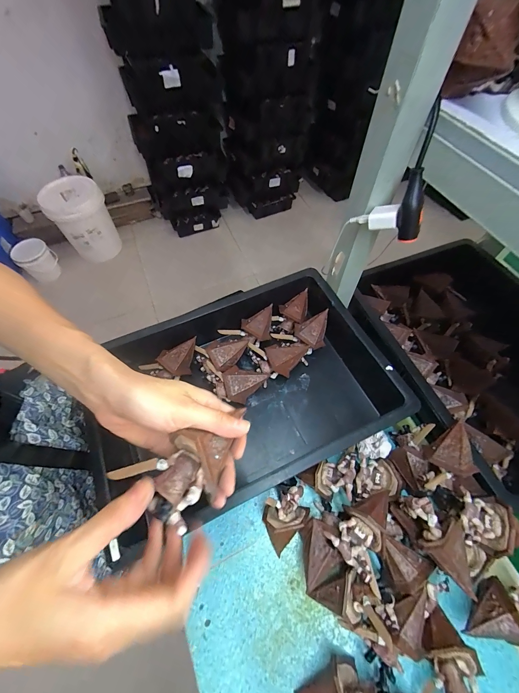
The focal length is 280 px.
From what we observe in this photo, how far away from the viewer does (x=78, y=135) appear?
4.434 feet

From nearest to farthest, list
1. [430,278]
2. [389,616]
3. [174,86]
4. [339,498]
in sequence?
[389,616]
[339,498]
[430,278]
[174,86]

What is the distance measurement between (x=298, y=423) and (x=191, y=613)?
0.967 ft

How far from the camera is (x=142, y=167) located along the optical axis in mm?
1540

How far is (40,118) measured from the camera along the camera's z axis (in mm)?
1282

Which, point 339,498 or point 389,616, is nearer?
point 389,616

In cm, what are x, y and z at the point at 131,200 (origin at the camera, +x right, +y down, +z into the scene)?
(-75.0, -85.8, 164.6)

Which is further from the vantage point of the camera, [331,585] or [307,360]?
[307,360]

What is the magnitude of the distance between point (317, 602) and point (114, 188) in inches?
77.58

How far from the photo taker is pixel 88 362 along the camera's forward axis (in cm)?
22.7

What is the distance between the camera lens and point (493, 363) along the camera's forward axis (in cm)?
50.2

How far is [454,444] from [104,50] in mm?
1743

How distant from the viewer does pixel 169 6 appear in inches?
36.45

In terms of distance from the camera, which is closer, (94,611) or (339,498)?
(94,611)

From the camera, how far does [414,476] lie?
1.298 ft

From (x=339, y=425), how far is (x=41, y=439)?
42.6cm

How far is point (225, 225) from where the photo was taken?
1699 millimetres

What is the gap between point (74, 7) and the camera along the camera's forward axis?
3.340 feet

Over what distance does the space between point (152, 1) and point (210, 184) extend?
67.8cm

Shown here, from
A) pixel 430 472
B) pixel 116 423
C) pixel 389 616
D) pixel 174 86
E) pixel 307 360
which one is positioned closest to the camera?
pixel 116 423

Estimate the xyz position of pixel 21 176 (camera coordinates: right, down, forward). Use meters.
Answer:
(-1.191, -0.853, 1.403)

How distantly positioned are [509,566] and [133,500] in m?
0.50

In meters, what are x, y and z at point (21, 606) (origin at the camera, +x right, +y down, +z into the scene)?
(-0.128, 0.139, 0.150)
